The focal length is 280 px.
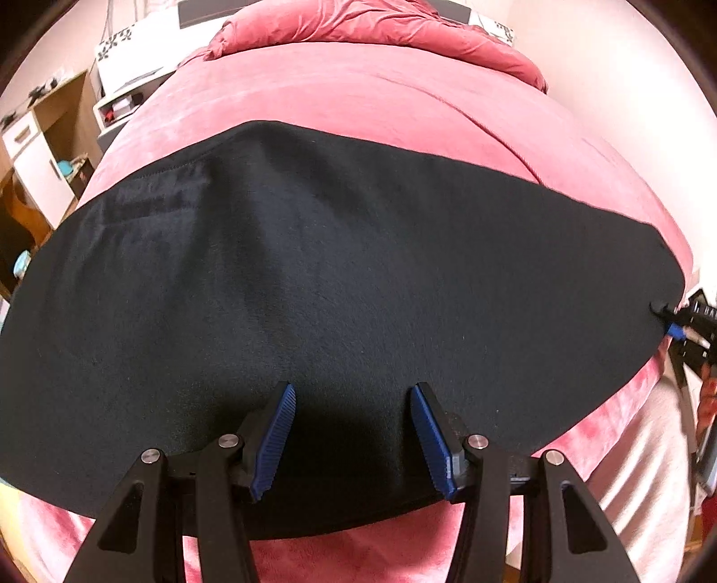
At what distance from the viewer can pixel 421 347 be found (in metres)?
0.124

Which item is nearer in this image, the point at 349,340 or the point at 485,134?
the point at 349,340

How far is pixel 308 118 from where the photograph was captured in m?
0.249

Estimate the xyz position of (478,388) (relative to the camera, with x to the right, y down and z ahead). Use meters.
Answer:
(0.059, 0.036, 0.118)

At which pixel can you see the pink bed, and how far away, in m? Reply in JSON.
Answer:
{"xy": [358, 93], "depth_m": 0.298}

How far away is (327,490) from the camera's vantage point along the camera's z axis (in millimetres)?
96

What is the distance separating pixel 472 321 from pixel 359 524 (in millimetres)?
111

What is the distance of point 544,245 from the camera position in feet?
0.550

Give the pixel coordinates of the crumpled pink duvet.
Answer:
(368, 22)

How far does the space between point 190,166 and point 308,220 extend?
0.381ft

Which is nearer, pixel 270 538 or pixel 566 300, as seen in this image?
pixel 270 538

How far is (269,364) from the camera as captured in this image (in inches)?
4.51

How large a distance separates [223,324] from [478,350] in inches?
4.86

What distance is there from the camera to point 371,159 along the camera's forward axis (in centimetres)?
17.7

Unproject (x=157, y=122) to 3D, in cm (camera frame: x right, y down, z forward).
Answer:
(-31.1, -30.2, 27.5)

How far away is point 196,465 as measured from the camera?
0.062 meters

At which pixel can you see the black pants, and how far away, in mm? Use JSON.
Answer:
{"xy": [340, 278], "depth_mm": 135}

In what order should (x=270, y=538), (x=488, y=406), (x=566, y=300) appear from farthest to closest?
1. (x=566, y=300)
2. (x=488, y=406)
3. (x=270, y=538)

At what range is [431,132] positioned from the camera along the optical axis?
0.253m

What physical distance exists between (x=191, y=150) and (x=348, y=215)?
15.3cm
